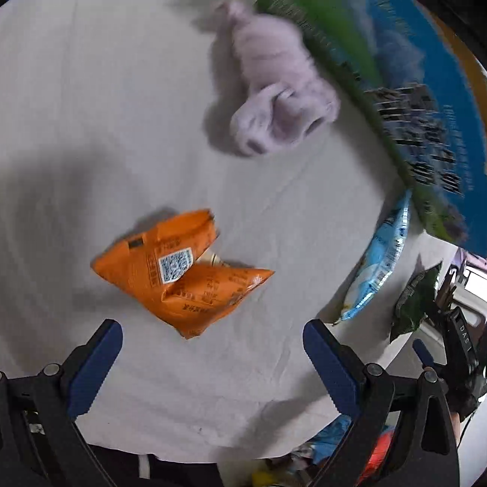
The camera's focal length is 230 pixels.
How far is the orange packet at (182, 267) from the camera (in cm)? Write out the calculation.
Actual span: about 7.2 cm
Edge pixels: (145, 306), (216, 232)
Span in the image = sqrt((216 - 145)^2 + (306 - 232)^2) = 103 px
Distance from the camera = focal length * actual span / span in the image = 230 * 7.2 / 103 = 16.1 cm
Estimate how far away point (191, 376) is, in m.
0.221
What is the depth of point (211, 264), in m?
0.176
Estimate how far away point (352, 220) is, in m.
0.212
